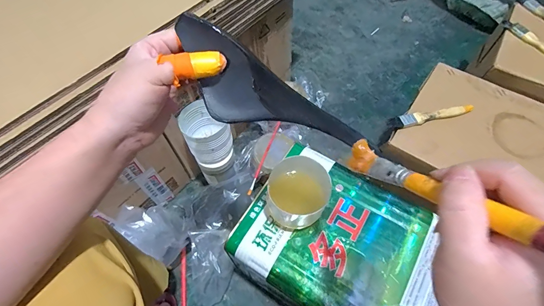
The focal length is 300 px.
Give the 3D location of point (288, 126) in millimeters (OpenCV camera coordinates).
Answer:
(41, -67, 781)

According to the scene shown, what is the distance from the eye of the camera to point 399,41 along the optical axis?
1.011 metres

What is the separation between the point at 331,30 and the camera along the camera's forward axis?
1037mm

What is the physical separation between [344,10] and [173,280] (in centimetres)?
101.4

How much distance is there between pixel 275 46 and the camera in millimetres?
739

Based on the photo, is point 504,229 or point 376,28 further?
point 376,28

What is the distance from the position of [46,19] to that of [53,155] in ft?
1.865

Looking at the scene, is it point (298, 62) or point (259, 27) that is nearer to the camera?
point (259, 27)

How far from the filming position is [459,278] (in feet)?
0.549

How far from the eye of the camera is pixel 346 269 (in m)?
0.447

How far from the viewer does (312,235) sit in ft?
1.557

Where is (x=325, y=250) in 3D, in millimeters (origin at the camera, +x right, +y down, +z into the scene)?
(80, 147, 463)

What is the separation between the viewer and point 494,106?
568 mm

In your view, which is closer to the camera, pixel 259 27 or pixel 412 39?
pixel 259 27

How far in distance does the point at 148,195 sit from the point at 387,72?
77.0 centimetres

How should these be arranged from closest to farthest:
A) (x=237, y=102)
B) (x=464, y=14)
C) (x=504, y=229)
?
(x=504, y=229) → (x=237, y=102) → (x=464, y=14)

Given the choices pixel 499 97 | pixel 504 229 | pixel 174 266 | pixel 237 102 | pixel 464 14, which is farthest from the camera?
pixel 464 14

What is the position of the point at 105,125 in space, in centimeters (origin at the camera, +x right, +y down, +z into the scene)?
(-13.6, -2.3, 24.5)

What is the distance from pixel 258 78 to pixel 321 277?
12.41 inches

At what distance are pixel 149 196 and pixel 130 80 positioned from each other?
0.488m

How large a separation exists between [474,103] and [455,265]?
1.694 feet

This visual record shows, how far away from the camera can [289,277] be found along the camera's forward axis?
1.485 feet

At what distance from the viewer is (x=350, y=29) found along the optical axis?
3.397ft
